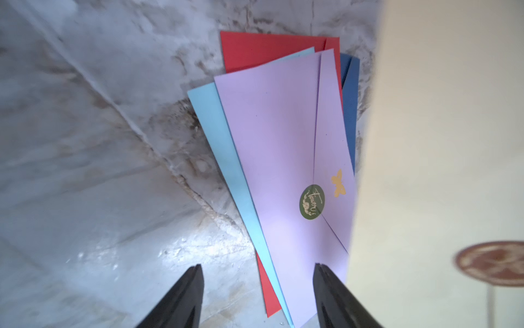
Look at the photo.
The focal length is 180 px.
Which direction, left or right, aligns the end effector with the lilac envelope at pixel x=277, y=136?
right
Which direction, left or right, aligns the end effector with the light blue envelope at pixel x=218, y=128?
left
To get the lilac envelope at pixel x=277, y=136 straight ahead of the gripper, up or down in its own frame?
up
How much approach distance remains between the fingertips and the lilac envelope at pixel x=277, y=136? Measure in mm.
~86 millimeters
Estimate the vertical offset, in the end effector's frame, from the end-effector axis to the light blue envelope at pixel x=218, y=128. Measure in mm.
54 millimeters up
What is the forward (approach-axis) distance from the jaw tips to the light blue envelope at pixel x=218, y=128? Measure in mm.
~65 millimeters
